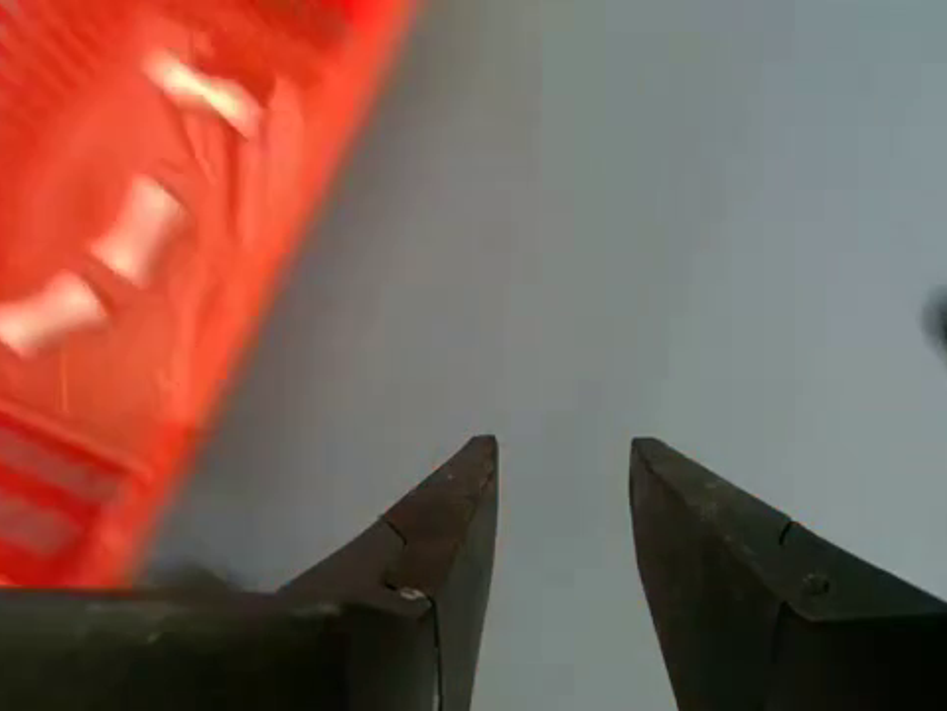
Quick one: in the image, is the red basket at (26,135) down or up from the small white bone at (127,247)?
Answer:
up
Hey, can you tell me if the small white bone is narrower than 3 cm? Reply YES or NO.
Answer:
YES
